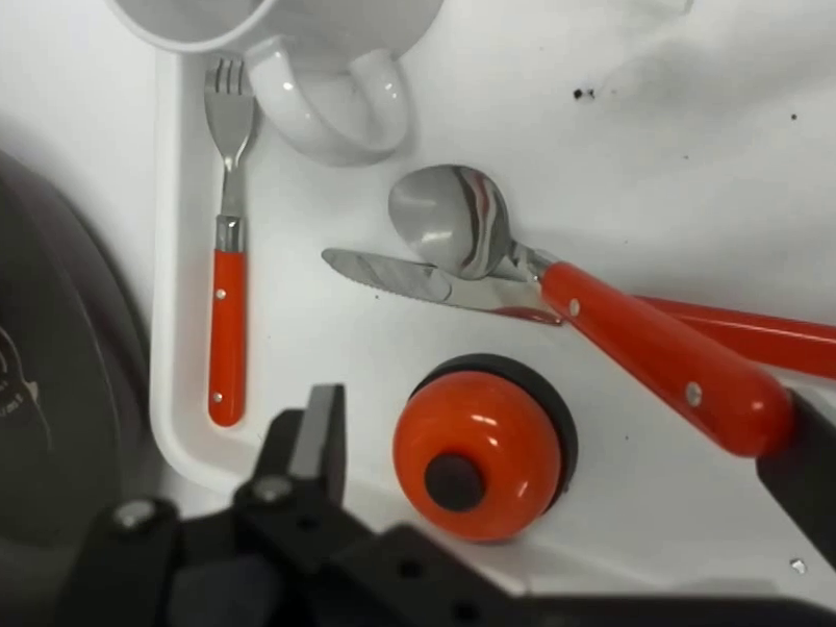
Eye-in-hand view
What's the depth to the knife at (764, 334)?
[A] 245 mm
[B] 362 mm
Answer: A
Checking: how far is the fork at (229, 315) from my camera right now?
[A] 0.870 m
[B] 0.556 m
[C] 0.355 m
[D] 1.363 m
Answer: C
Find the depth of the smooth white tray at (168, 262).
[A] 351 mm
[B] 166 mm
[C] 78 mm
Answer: A
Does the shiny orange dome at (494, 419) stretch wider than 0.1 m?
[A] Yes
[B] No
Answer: B
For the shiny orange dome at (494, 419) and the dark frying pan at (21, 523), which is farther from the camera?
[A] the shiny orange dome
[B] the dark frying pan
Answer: B
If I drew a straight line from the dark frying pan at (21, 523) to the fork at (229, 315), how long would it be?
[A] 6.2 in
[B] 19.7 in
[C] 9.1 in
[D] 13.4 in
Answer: C
